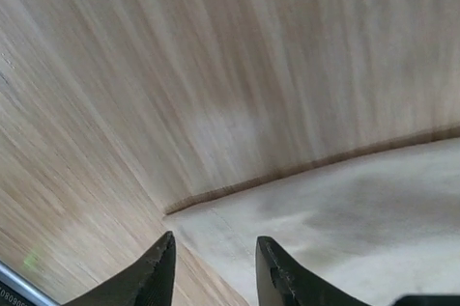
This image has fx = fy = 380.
What is the projected distance from the fingertips to the cloth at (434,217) along the approach direction (centimetres)? Round it. 1 centimeter
Lateral shift needed to align the end effector with the cloth (centimetres)? Round it. 9 centimeters right
